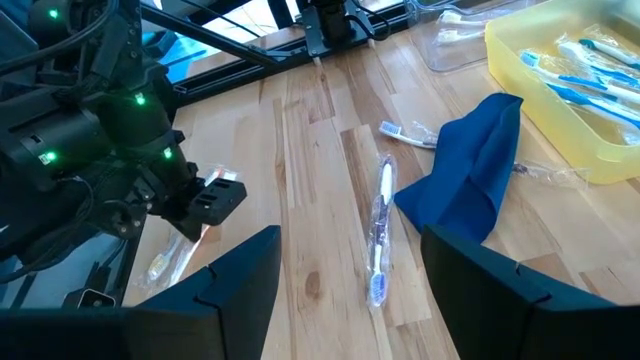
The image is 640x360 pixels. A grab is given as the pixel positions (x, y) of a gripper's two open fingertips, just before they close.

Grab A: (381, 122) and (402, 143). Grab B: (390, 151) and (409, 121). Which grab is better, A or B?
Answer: B

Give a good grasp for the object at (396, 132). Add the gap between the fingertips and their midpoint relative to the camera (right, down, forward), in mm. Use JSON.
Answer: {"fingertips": [[379, 145], [403, 120]], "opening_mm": 54, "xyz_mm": [90, -65, 448]}

